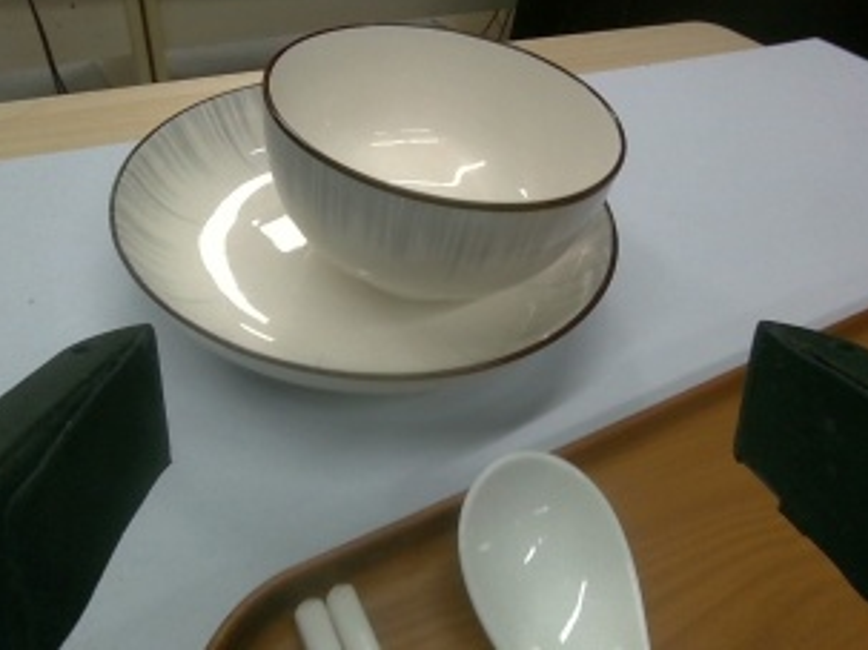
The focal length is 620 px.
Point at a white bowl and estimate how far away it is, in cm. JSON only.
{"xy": [445, 144], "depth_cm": 24.3}
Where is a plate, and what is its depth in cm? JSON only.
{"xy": [222, 262], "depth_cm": 23.4}
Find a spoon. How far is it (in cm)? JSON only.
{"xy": [548, 562], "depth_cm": 15.0}
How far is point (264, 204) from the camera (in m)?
0.261
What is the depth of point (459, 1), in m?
1.663
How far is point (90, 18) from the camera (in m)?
1.230
